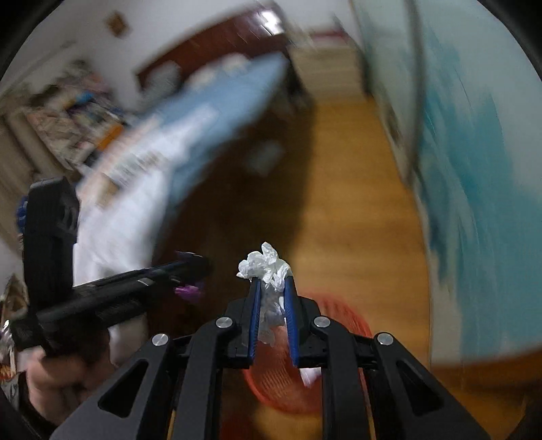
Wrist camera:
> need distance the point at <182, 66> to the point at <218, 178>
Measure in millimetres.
1899
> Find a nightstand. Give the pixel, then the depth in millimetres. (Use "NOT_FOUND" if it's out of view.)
<325, 67>, 1185 millimetres
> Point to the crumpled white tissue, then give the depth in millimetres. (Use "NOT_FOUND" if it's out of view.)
<266, 267>, 143 millimetres
